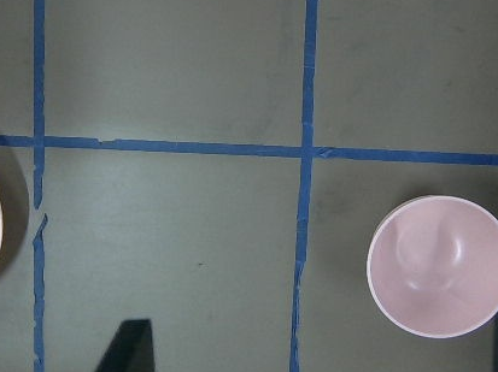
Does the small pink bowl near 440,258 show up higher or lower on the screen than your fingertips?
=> higher
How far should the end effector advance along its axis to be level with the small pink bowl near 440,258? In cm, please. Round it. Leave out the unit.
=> 34
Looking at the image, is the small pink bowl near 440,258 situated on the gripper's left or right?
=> right
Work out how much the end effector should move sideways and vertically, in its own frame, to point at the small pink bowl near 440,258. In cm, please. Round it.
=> right: 13, down: 10
